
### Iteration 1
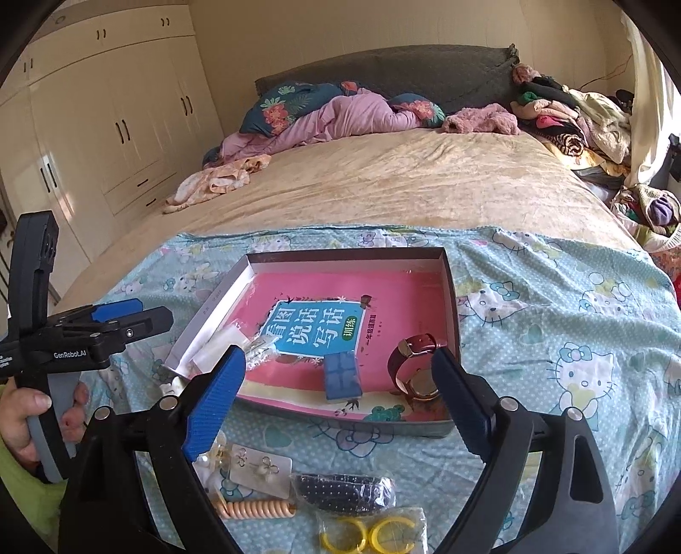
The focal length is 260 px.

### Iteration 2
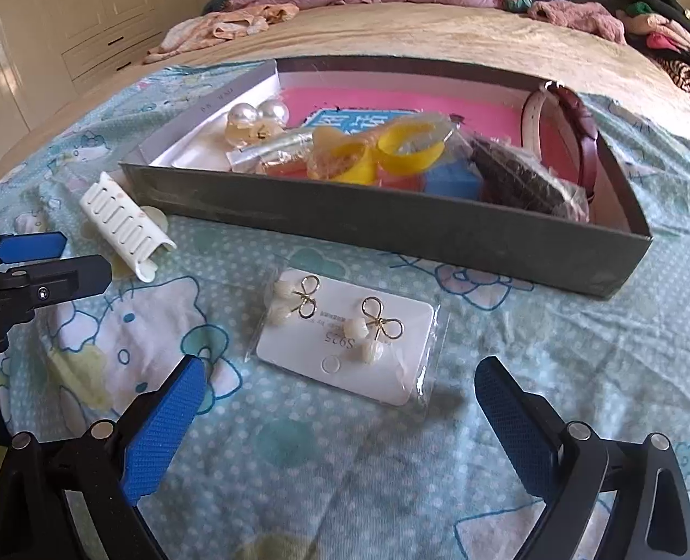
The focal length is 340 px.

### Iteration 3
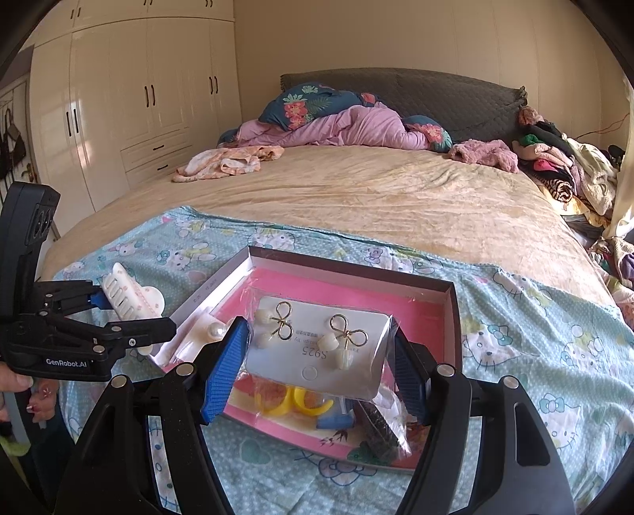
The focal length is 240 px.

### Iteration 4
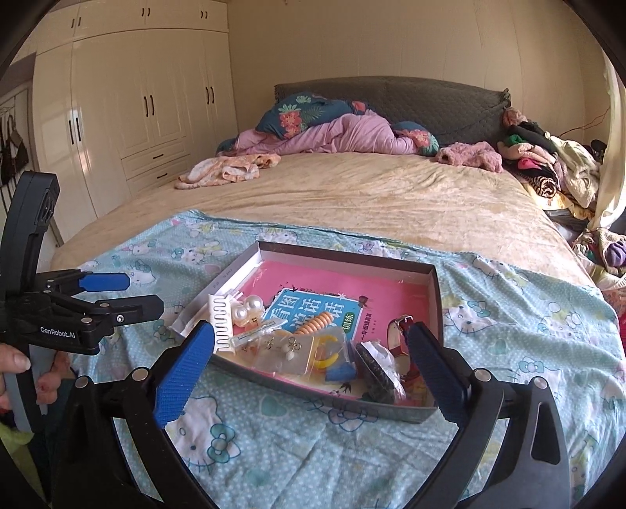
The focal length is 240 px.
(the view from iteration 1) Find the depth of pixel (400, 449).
The depth is 0.179m.
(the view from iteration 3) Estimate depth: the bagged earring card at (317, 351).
It's about 0.100m away.
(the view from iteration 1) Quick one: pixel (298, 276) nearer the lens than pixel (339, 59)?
Yes.
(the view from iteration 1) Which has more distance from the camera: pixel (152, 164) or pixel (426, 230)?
Pixel (152, 164) lies farther out.
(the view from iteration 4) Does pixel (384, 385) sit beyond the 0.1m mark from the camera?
Yes.
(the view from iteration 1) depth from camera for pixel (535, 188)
The depth is 0.495m.
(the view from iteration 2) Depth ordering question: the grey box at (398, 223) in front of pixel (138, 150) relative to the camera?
Yes.
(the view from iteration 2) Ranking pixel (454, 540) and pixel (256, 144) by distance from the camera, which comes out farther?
Pixel (256, 144) is more distant.
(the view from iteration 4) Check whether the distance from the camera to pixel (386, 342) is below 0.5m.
Yes.
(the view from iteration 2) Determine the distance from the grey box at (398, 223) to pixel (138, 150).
Around 0.185m, point to point.
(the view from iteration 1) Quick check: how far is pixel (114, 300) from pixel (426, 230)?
~0.694m
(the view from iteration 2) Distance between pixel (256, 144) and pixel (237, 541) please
The distance is about 0.199m.
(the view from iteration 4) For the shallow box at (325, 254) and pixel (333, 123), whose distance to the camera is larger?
Pixel (333, 123), it's more distant.
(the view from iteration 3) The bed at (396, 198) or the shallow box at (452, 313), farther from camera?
The bed lies farther out.
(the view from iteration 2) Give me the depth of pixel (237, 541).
Pixel (237, 541) sits about 0.088m away.
